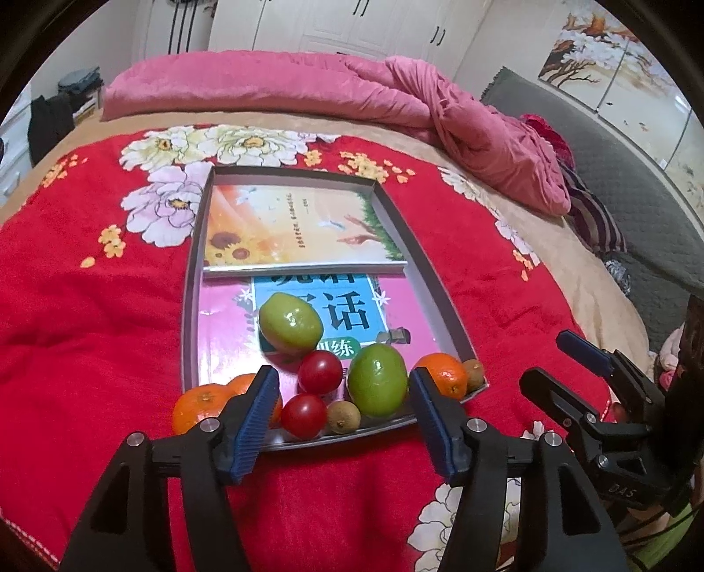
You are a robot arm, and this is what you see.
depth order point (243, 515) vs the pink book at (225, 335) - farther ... pink book at (225, 335)
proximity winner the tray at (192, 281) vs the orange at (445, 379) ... orange
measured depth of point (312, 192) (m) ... 0.323
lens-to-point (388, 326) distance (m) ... 0.245
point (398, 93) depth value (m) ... 0.604
